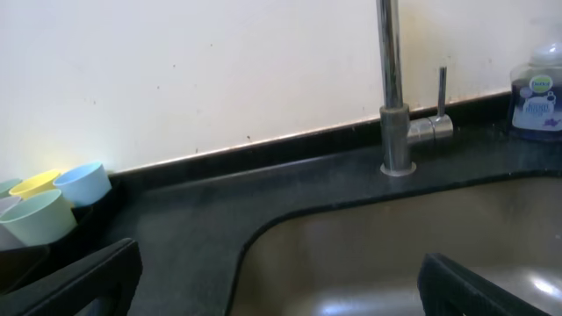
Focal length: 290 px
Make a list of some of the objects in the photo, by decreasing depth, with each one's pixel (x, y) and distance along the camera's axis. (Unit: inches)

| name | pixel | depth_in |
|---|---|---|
| yellow cup | [42, 182] | 19.9 |
| light blue cup | [83, 185] | 18.2 |
| stainless steel sink | [366, 260] | 16.1 |
| light green cup | [46, 217] | 15.4 |
| soap bottle | [535, 113] | 15.2 |
| black tray | [25, 266] | 15.0 |
| metal faucet | [398, 132] | 14.9 |

